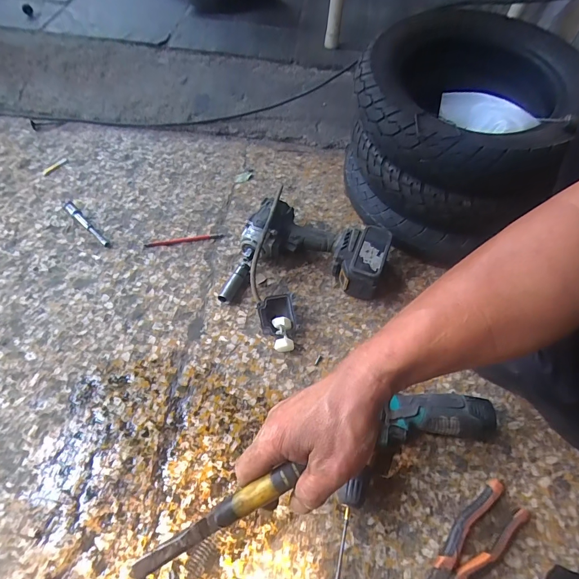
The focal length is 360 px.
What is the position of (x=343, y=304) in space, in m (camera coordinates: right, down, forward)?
(0.092, 0.026, 0.611)

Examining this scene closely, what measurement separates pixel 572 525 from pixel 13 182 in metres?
1.080

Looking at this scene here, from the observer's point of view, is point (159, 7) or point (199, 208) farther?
point (159, 7)

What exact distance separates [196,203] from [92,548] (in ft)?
1.848

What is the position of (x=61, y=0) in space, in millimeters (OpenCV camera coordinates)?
(-580, -733, 908)

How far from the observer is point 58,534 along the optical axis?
426 millimetres

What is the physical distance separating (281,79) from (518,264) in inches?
29.66

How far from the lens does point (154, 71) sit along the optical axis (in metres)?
0.824

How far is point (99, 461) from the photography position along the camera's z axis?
1.544 ft

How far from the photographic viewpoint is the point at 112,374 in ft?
1.736

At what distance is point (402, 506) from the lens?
1.500 feet

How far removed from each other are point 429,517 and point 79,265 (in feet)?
2.162

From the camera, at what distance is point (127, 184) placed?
2.414ft

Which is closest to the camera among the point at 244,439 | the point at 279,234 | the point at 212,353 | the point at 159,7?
the point at 244,439

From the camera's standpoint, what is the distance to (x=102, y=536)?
42.9cm

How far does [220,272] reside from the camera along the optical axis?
0.634 meters

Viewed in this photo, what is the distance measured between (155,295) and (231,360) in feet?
0.582

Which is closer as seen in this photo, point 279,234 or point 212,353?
point 212,353

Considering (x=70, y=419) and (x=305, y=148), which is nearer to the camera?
(x=70, y=419)

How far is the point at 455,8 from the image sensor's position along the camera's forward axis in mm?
576

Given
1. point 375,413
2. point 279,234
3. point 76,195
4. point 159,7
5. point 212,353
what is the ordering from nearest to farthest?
1. point 375,413
2. point 212,353
3. point 279,234
4. point 76,195
5. point 159,7

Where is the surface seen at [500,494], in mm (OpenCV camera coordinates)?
(268, 261, 455)

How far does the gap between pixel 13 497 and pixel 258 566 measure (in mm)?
314
